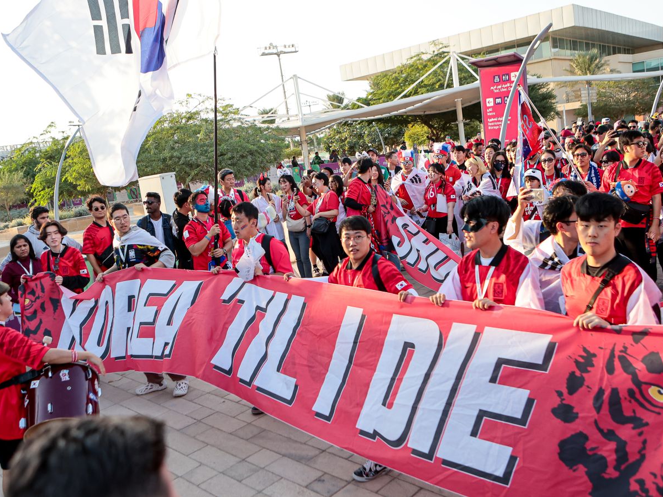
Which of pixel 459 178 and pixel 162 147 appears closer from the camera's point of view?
pixel 459 178

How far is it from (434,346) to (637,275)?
112 centimetres

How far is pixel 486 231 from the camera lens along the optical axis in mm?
3472

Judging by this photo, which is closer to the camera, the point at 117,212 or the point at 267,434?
the point at 267,434

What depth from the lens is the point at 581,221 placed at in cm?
301

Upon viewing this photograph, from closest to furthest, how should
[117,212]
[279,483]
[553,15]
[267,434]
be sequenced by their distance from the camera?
[279,483] → [267,434] → [117,212] → [553,15]

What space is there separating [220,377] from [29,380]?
1.47 meters

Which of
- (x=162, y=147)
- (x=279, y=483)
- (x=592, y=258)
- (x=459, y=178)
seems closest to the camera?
(x=592, y=258)

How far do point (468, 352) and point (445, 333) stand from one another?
0.19 m

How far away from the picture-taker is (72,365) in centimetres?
340

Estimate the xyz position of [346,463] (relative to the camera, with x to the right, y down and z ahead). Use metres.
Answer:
(0.10, 1.45, 3.81)

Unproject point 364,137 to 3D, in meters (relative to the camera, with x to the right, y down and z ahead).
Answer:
(3.07, -10.19, 51.96)

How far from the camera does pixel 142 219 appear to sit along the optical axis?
6.99 meters

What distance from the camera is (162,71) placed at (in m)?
5.09

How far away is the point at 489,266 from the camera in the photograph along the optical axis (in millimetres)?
3502

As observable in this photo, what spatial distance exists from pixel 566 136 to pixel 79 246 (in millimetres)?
13367

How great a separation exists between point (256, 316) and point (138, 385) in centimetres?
221

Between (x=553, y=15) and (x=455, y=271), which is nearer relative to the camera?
(x=455, y=271)

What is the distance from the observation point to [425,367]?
3.29 meters

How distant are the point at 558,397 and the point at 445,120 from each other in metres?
42.5

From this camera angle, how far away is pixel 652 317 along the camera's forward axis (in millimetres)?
2749

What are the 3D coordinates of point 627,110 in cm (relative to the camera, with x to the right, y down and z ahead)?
(2631, -1229, 5055)

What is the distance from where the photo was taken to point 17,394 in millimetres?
3375
